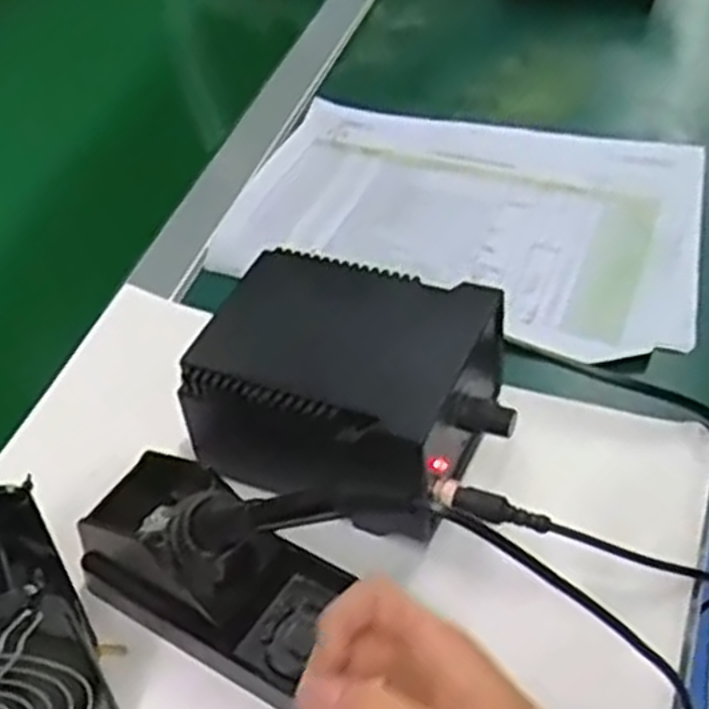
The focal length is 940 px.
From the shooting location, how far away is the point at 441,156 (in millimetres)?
719

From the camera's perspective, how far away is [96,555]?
464 millimetres

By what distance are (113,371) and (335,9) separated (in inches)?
16.70

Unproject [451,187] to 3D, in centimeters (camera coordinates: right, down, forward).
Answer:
(6.7, -11.6, 69.1)

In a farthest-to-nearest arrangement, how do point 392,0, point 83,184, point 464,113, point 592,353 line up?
point 83,184 → point 392,0 → point 464,113 → point 592,353

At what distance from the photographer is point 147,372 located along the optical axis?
57.7 cm

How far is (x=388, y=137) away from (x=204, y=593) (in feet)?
1.350

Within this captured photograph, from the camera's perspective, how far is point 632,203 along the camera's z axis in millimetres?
674

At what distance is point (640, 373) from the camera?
576 millimetres

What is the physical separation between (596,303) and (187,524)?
1.025 feet

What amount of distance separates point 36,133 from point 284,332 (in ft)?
2.119

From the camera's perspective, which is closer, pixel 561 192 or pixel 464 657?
pixel 464 657

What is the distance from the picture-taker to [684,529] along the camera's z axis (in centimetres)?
54.1

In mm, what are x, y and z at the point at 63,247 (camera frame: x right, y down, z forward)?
(-330, -119, 1069)

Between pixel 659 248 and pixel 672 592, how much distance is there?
261 millimetres

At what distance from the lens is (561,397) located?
1.828 feet

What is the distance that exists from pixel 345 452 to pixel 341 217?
0.811 ft

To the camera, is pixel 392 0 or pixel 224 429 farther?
pixel 392 0

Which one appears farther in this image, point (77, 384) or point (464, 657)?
point (77, 384)

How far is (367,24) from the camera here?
0.852 meters

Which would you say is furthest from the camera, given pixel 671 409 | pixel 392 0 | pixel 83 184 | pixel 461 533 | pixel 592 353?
pixel 83 184

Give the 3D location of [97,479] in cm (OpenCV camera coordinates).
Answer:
(-14.7, 7.2, 52.8)

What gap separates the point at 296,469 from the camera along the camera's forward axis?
0.492 m
